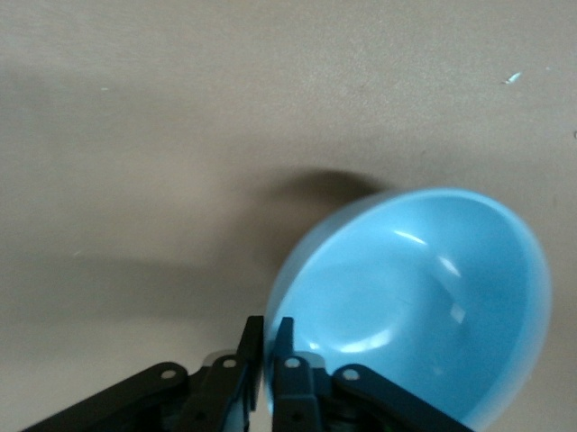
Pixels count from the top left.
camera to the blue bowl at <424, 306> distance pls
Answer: 18.8 centimeters
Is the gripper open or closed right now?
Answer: It is closed on the rim of a bowl.
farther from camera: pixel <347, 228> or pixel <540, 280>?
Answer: pixel <540, 280>
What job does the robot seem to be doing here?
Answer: Picking up or moving a bowl
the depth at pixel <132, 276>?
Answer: 17.6 centimeters
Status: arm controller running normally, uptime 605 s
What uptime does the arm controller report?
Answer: 605 s
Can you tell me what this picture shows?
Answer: A black gripper holds a shiny light blue bowl by its rim, with a plain beige-grey surface behind it.
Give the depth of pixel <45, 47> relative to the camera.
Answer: 13.8 centimeters
